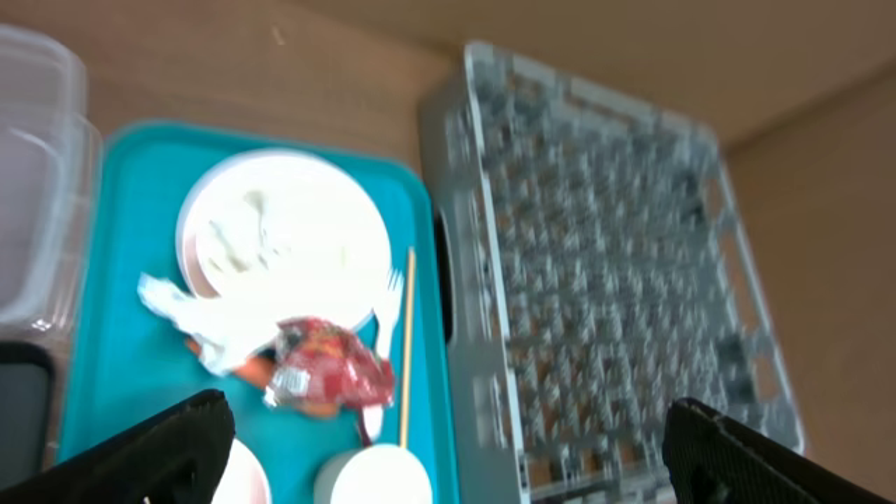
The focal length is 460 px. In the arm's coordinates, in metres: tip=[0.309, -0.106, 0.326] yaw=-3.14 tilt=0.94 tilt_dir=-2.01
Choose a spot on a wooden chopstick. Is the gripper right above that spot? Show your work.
Wooden chopstick: at (412, 256)
Spot straight below the gripper: (235, 419)
Offset right in the image ≈ 0.150 m
Offset up in the image ≈ 0.168 m
Image right, in the arm's axes = (cos(yaw), sin(yaw)) = (cos(-3.14), sin(-3.14)) = (-1.000, -0.002)
Image up, in the arm's axes = (-sin(yaw), cos(yaw)) = (0.002, -1.000)
Move = offset right × image right + offset up × image up = 0.150 × (-1.000, -0.002) + 0.168 × (0.002, -1.000) = (-0.150, -0.168) m
Goal = tip + move = (0.309, -0.106) + (-0.150, -0.168) = (0.159, -0.274) m
Distance to move = √((-0.150)² + (-0.168)²) = 0.225 m
Lined up (within 0.02 m)? 0.225 ≥ 0.02, so no
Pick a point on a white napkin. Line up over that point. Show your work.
White napkin: at (231, 326)
Spot straight below the gripper: (235, 419)
Offset right in the image ≈ -0.020 m
Offset up in the image ≈ 0.061 m
Image right, in the arm's axes = (cos(yaw), sin(yaw)) = (cos(-3.14), sin(-3.14)) = (-1.000, -0.002)
Image up, in the arm's axes = (-sin(yaw), cos(yaw)) = (0.002, -1.000)
Move = offset right × image right + offset up × image up = -0.020 × (-1.000, -0.002) + 0.061 × (0.002, -1.000) = (0.020, -0.061) m
Goal = tip + move = (0.309, -0.106) + (0.020, -0.061) = (0.329, -0.167) m
Distance to move = √(0.020² + (-0.061)²) = 0.064 m
Lined up before the move (within 0.02 m)? 0.064 ≥ 0.02, so no
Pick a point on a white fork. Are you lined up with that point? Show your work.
White fork: at (387, 305)
Spot straight below the gripper: (235, 419)
Offset right in the image ≈ 0.124 m
Offset up in the image ≈ 0.110 m
Image right, in the arm's axes = (cos(yaw), sin(yaw)) = (cos(-3.14), sin(-3.14)) = (-1.000, -0.002)
Image up, in the arm's axes = (-sin(yaw), cos(yaw)) = (0.002, -1.000)
Move = offset right × image right + offset up × image up = 0.124 × (-1.000, -0.002) + 0.110 × (0.002, -1.000) = (-0.124, -0.110) m
Goal = tip + move = (0.309, -0.106) + (-0.124, -0.110) = (0.185, -0.216) m
Distance to move = √((-0.124)² + (-0.110)²) = 0.166 m
Lined up (within 0.02 m)? 0.166 ≥ 0.02, so no
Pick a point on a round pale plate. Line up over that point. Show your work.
Round pale plate: at (338, 224)
Spot straight below the gripper: (235, 419)
Offset right in the image ≈ 0.065 m
Offset up in the image ≈ 0.183 m
Image right, in the arm's axes = (cos(yaw), sin(yaw)) = (cos(-3.14), sin(-3.14)) = (-1.000, -0.002)
Image up, in the arm's axes = (-sin(yaw), cos(yaw)) = (0.002, -1.000)
Move = offset right × image right + offset up × image up = 0.065 × (-1.000, -0.002) + 0.183 × (0.002, -1.000) = (-0.065, -0.183) m
Goal = tip + move = (0.309, -0.106) + (-0.065, -0.183) = (0.244, -0.289) m
Distance to move = √((-0.065)² + (-0.183)²) = 0.194 m
Lined up before the move (within 0.02 m)? 0.194 ≥ 0.02, so no
